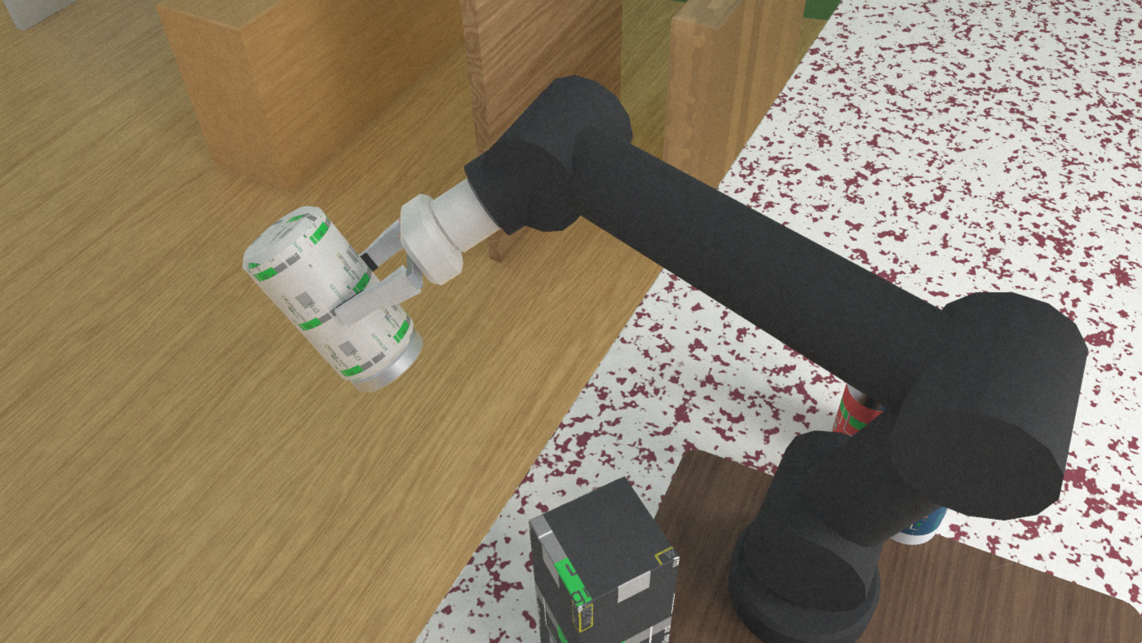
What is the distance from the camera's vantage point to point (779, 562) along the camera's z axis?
0.66 metres

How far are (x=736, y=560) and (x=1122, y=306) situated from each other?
0.53m

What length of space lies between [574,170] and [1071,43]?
37.43 inches

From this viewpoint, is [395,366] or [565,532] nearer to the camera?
[565,532]

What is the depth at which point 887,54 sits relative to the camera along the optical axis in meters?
1.29

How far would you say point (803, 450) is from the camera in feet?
2.24

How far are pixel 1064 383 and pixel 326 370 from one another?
1500 millimetres

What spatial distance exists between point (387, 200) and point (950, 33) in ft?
4.15

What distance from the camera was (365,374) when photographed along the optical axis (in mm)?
777

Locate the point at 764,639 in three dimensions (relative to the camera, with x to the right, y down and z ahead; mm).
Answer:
(149, 244, 723)

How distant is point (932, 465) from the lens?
20.35 inches

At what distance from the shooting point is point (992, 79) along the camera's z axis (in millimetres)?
1245

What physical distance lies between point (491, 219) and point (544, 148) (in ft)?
0.27

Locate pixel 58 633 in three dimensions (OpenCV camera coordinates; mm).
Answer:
(-794, 483, 1457)

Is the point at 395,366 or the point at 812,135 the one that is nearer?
the point at 395,366

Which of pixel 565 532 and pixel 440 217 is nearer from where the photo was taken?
pixel 565 532

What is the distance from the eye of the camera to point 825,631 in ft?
2.30

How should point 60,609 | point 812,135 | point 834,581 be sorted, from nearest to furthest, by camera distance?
point 834,581
point 812,135
point 60,609

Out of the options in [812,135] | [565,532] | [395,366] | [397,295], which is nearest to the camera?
[565,532]

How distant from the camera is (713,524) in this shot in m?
0.80

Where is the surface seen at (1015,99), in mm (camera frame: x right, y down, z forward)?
(573, -287, 1214)

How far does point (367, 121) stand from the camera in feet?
7.68

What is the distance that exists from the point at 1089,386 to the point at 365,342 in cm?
67.4
